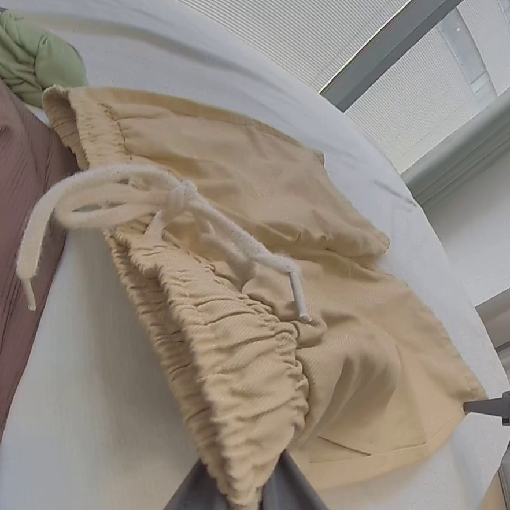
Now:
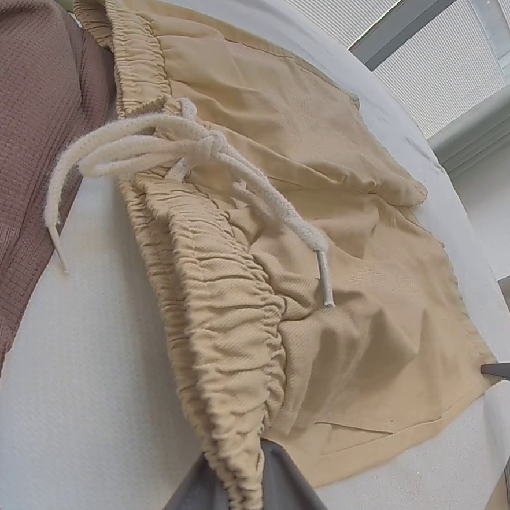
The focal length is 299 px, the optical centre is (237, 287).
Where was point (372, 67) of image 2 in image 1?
[345, 107]
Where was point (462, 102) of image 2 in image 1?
[434, 134]
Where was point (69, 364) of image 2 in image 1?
[45, 450]
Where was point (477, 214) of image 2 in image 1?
[454, 244]
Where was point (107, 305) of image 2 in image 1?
[73, 401]
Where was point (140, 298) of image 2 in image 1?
[99, 393]
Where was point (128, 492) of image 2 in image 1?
out of view
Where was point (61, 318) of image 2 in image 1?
[37, 414]
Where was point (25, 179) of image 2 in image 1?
[1, 302]
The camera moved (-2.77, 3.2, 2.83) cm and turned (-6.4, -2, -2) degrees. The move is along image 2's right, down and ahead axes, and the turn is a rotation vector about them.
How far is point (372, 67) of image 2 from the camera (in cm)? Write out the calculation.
Match in image 1: (345, 107)
Lens distortion: too large to triangulate
Depth ≈ 111.9 cm
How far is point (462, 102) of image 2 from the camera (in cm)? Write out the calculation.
Match in image 1: (434, 134)
Lens distortion: too large to triangulate
Depth ≈ 126.2 cm
